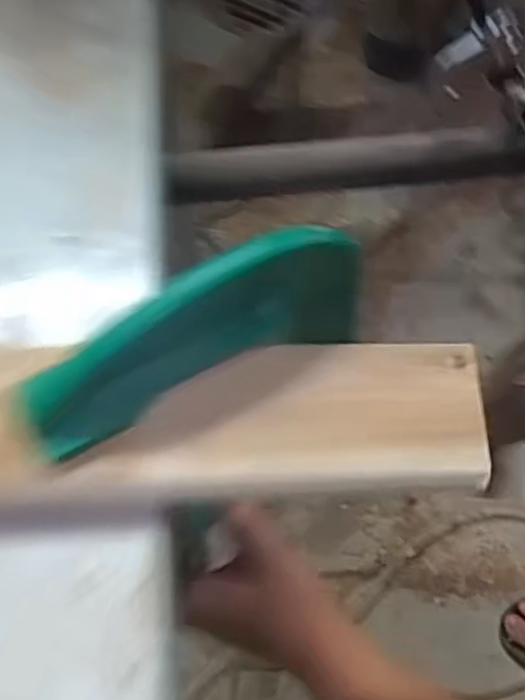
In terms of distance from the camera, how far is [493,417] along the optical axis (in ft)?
1.387

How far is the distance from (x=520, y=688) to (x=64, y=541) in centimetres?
97.5

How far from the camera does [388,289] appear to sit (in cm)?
127.1

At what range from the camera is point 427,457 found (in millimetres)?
228

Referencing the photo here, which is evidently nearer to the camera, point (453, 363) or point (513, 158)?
point (453, 363)

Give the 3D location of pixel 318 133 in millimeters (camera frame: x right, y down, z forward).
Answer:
(126, -489, 1492)

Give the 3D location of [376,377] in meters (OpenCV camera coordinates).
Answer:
(0.041, 0.009, 0.240)

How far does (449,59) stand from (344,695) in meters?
0.341

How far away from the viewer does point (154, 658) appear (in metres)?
0.220

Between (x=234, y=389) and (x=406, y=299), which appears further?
(x=406, y=299)

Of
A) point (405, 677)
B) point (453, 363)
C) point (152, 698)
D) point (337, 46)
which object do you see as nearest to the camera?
point (152, 698)

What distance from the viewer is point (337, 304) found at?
9.53 inches

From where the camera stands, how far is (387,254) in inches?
49.99

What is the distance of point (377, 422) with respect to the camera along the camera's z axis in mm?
235

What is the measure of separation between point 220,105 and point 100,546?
129.7 cm

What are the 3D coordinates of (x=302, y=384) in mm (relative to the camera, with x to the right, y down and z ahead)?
(14, 11, 239)

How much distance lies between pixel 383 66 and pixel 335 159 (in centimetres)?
124.5

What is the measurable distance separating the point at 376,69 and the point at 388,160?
1.252 metres

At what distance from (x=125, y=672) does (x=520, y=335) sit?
1199 millimetres

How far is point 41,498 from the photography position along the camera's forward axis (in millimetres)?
224

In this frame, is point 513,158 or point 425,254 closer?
point 513,158

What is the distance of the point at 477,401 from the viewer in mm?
235

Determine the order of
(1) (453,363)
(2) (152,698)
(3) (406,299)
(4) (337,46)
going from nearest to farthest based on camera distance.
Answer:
1. (2) (152,698)
2. (1) (453,363)
3. (3) (406,299)
4. (4) (337,46)
